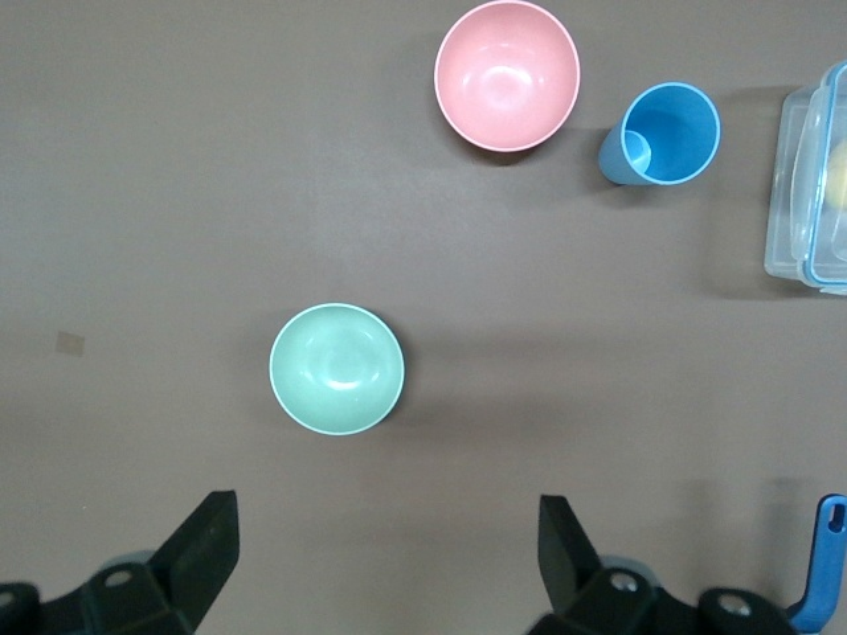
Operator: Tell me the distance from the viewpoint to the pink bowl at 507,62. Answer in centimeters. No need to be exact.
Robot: I'd estimate 51 cm.
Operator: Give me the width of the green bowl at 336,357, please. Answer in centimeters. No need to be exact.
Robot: Around 14 cm, I'd say.
